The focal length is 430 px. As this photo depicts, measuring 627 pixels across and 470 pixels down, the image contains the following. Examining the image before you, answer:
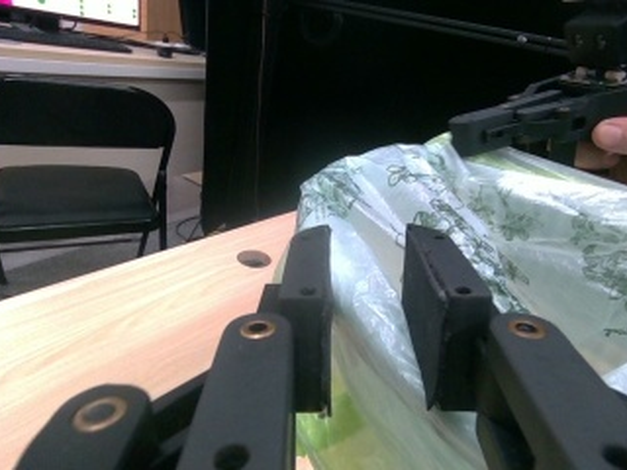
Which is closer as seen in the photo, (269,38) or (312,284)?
(312,284)

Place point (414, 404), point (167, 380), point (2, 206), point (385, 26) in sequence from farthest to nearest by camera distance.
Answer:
point (385, 26)
point (2, 206)
point (167, 380)
point (414, 404)

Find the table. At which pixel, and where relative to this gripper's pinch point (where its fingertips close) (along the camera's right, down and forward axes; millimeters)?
[89,331], offset (-240, 91, 323)

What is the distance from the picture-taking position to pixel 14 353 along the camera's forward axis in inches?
15.64

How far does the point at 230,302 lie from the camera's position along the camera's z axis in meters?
0.519

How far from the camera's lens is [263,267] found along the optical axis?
60.5 centimetres

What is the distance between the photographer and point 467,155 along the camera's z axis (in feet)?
0.859

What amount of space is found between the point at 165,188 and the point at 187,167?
82.7 centimetres

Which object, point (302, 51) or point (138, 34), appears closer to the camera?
point (302, 51)

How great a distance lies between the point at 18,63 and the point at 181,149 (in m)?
0.750

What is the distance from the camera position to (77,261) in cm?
165.2

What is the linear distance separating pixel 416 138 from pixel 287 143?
1.862 ft

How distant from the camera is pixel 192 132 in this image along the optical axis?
1.970m

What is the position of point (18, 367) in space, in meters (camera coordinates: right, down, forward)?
(-0.262, 0.118, 0.384)

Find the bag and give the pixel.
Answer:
(537, 255)

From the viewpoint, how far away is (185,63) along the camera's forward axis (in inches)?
68.95

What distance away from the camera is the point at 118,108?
1016 millimetres

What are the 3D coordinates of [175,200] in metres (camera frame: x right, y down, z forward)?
(-0.694, -0.172, 2.164)

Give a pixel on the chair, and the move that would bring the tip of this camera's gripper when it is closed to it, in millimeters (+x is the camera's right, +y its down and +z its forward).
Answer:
(63, 192), offset (-715, -126, 1101)
